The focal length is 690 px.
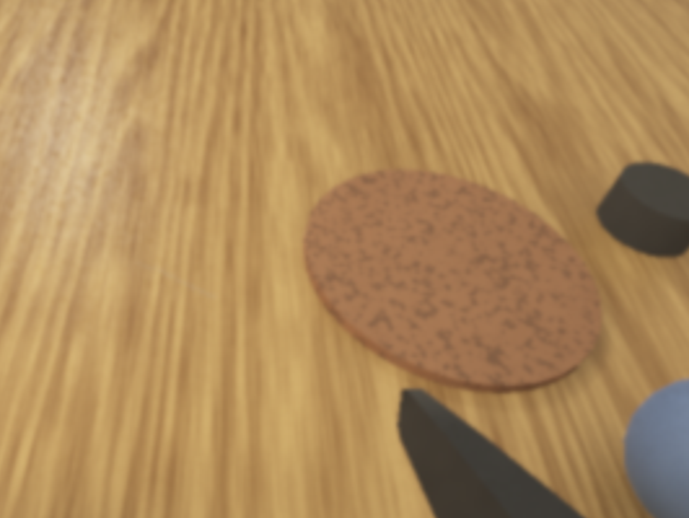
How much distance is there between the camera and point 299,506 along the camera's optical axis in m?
0.17

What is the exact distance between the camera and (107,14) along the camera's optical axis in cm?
30.5

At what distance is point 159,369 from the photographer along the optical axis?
0.18 metres

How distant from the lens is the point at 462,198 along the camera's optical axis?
0.26m

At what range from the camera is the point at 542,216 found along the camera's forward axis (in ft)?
0.88

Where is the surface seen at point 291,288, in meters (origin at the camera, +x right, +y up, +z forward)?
(-0.017, -0.009, 0.214)

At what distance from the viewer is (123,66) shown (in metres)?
0.28

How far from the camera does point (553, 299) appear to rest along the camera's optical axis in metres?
0.23

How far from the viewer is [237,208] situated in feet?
0.77
